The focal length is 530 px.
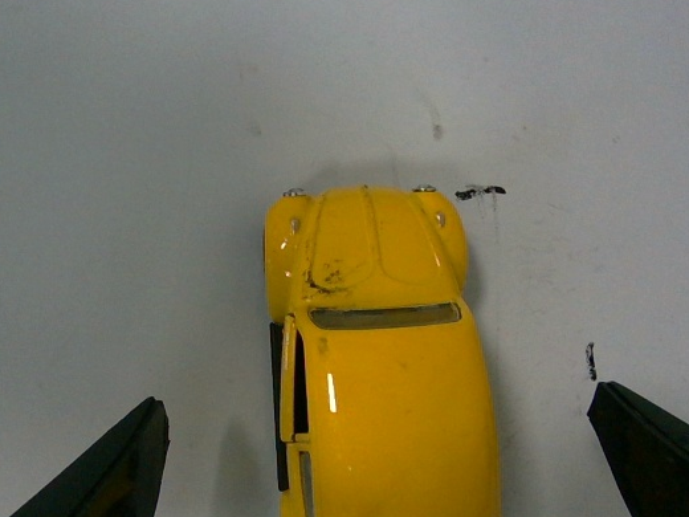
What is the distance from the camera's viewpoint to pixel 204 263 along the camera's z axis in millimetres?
126

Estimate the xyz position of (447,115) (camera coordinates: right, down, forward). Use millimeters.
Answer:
(28, -39, 150)

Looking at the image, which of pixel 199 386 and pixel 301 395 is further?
pixel 199 386

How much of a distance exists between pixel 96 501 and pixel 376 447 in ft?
0.142

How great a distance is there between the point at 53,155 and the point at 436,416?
111 millimetres

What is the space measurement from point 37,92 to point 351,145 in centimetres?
8.3

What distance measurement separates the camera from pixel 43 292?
4.70 inches

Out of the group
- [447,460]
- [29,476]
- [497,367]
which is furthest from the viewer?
[497,367]

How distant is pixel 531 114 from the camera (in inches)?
6.06

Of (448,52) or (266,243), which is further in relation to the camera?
(448,52)

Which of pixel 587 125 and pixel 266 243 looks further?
pixel 587 125

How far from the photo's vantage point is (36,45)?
0.450ft

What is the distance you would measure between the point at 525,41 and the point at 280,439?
131 millimetres

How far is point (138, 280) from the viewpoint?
0.404ft

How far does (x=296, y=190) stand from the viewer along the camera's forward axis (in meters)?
0.116

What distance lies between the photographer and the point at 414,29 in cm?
15.5

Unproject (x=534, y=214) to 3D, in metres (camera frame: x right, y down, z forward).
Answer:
(0.051, -0.012, 0.145)

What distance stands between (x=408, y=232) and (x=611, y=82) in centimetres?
9.5

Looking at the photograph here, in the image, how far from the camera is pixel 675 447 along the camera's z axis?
0.261ft

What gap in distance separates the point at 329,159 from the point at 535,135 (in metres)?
0.059

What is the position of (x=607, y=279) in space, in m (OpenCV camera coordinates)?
(0.069, 0.006, 0.143)

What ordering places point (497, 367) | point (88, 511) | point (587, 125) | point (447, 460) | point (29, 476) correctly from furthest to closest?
point (587, 125) → point (497, 367) → point (29, 476) → point (447, 460) → point (88, 511)

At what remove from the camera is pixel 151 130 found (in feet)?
0.443
